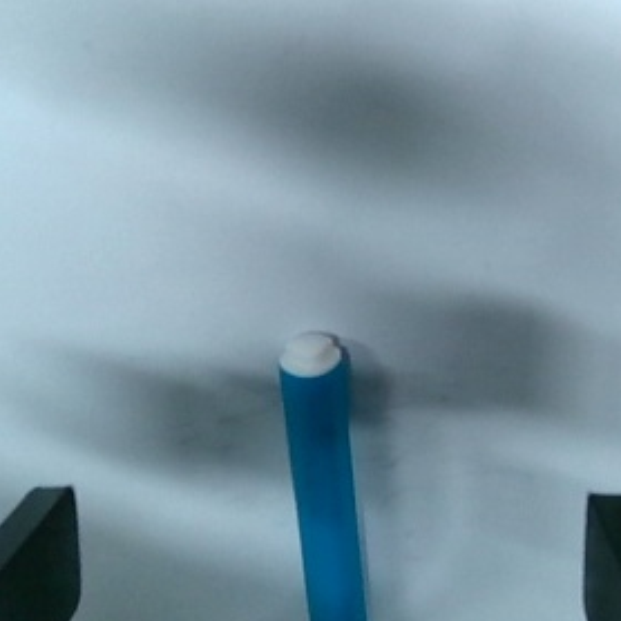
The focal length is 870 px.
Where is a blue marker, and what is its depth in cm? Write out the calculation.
Pixel: (322, 532)
Endpoints: (301, 535), (361, 531)
Size in the image = sqrt((361 - 301)^2 + (535 - 531)^2) = 60 px
Actual size ≈ 1.6 cm
Depth = focal length * actual size / size in the image = 870 * 1.6 / 60 = 23.2 cm
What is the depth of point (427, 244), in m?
0.212
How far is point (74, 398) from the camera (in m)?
0.224
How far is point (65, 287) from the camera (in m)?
0.216
